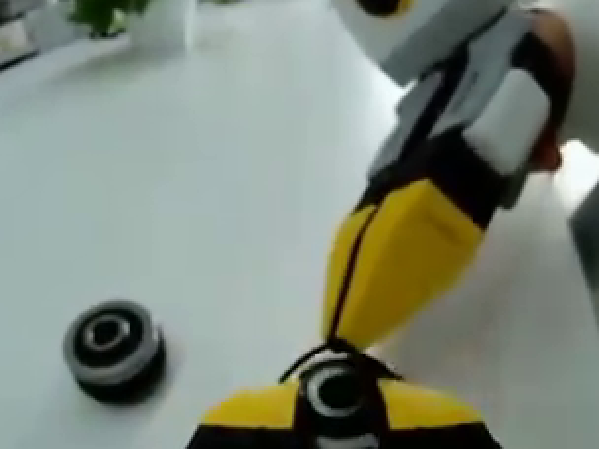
[request] Find the depth of point <103, 426>. (in cm) Round it.
[reply] 13 centimetres
[request] camera to point <46, 314> distance pls
(in cm) Round it.
[reply] 18 centimetres
[request] How far into the scene is point <349, 26>, counting from the camera, in cm? Round it.
[reply] 17 centimetres
